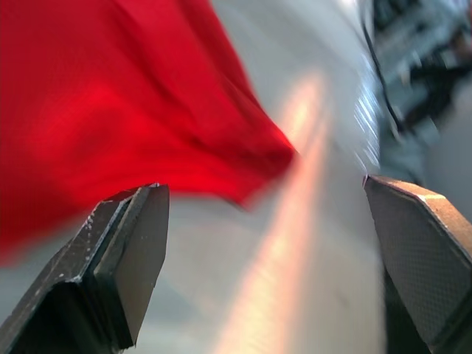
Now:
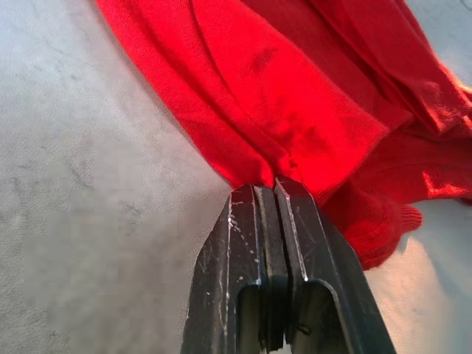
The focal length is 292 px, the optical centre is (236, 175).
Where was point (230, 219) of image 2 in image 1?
on the gripper
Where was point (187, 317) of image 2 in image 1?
on the gripper
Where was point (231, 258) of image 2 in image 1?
on the gripper
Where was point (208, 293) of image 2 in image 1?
on the gripper
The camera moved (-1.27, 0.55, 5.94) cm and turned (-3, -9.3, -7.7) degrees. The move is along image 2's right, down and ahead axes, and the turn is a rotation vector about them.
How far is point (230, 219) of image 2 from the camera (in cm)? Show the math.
Same point in image 1: it moves with the camera, so can't triangulate
Estimated depth ≈ 6.8 cm
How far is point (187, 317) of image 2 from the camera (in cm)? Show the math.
Same point in image 1: it moves with the camera, so can't triangulate
Estimated depth ≈ 5.5 cm
